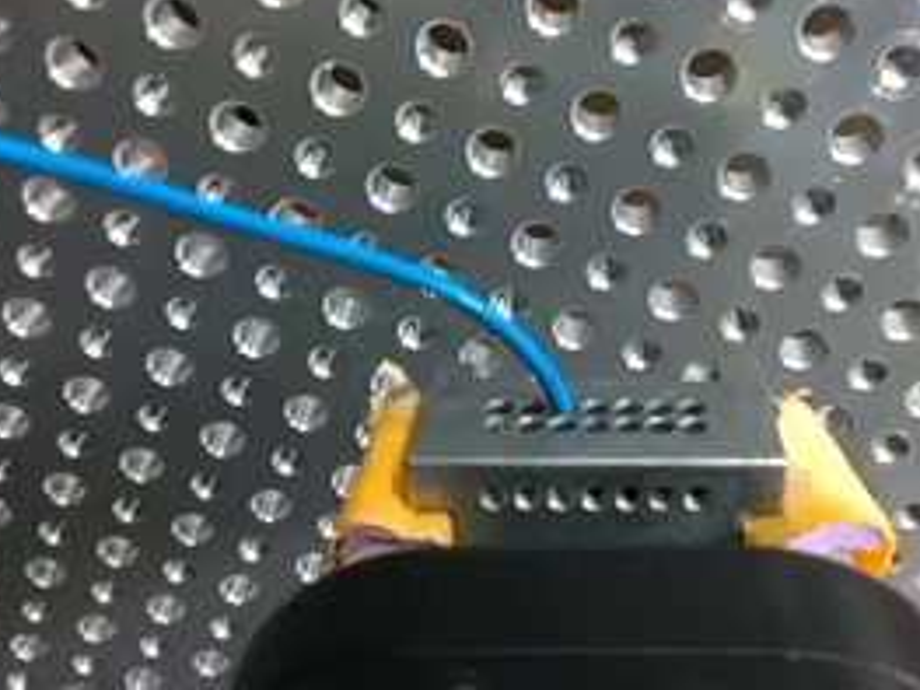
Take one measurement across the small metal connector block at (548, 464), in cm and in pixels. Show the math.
Physical size ~ 3.9 cm
Edges: (411, 464), (785, 464)
Size in the image = 785 - 411 = 374 px
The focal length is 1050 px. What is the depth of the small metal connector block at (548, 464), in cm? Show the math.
Depth = focal length * physical size / size in the image = 1050 * 3.9 / 374 = 10.9 cm
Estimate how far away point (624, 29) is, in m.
0.18
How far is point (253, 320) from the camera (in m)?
0.21
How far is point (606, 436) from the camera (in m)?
0.11
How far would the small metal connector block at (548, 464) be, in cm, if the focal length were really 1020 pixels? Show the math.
Depth = focal length * physical size / size in the image = 1020 * 3.9 / 374 = 10.6 cm
